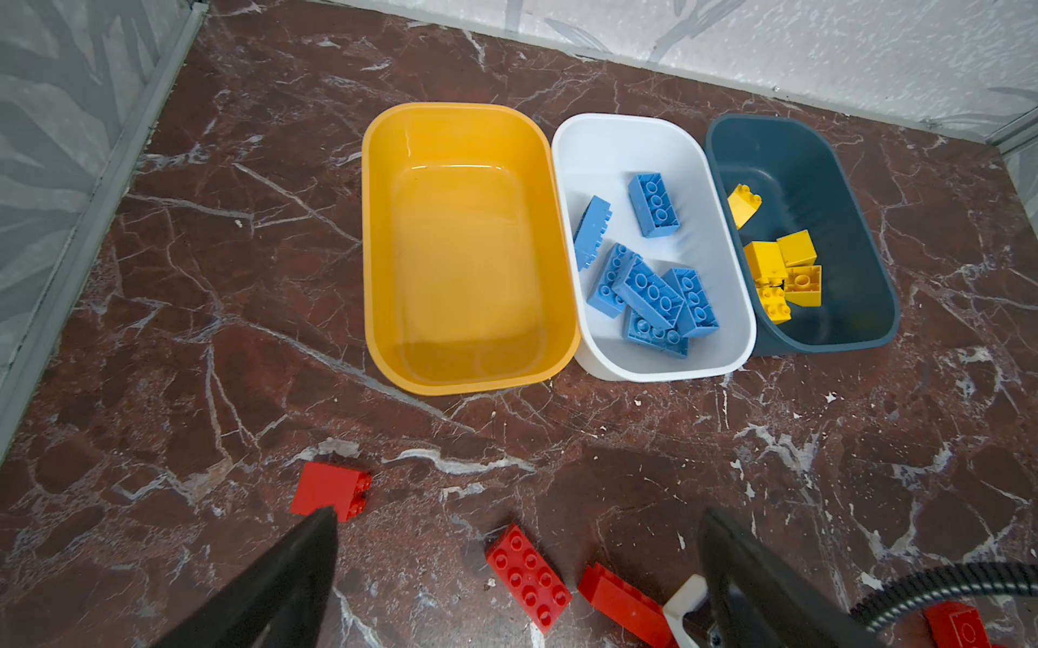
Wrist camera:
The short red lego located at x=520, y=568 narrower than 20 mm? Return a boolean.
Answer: false
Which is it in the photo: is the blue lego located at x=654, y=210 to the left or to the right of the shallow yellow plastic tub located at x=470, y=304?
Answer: right
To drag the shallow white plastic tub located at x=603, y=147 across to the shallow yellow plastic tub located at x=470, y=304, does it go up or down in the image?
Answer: down
